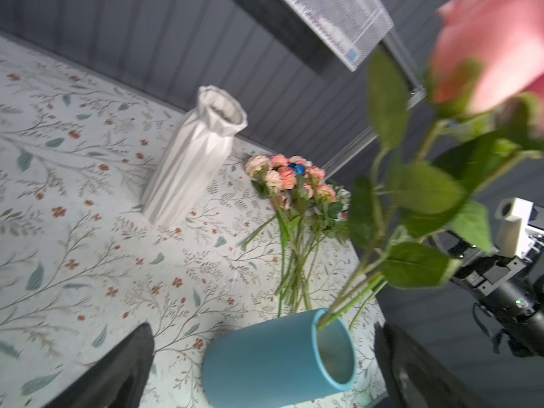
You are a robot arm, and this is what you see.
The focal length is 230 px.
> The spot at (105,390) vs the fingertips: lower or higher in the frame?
lower
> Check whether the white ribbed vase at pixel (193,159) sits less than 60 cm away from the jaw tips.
yep
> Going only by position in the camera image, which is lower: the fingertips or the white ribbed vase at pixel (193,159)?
the fingertips
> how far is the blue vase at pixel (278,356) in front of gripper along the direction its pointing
8.8 cm
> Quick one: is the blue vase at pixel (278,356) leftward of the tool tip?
nope
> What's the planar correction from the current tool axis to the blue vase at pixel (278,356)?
right: 1.6 cm and down: 15.5 cm
